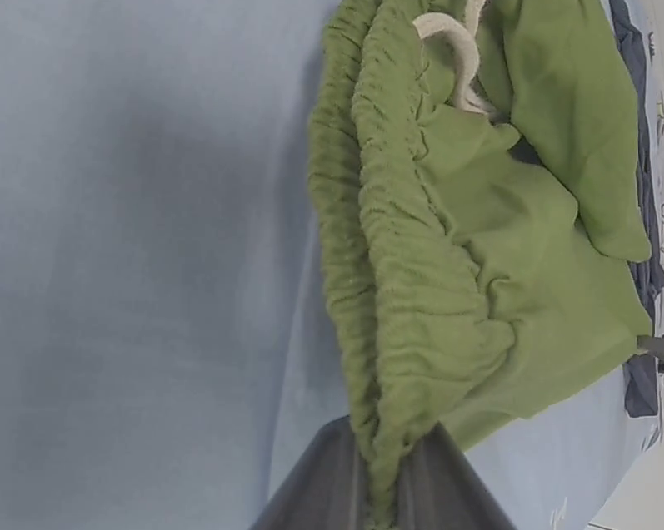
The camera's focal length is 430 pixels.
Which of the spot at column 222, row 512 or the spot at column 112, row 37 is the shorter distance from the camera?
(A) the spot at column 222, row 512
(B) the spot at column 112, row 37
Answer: (B) the spot at column 112, row 37
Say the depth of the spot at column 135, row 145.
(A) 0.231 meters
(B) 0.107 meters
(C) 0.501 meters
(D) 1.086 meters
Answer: (B) 0.107 meters
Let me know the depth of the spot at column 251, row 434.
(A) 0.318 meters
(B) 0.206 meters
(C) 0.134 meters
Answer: (C) 0.134 meters
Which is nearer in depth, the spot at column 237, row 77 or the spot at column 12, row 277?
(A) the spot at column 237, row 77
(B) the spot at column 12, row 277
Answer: (B) the spot at column 12, row 277
